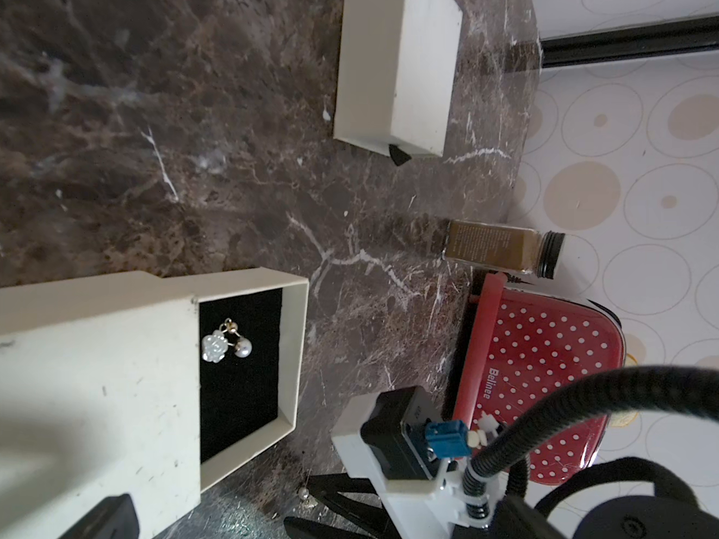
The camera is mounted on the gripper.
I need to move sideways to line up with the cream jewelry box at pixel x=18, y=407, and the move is 2.6 in left.
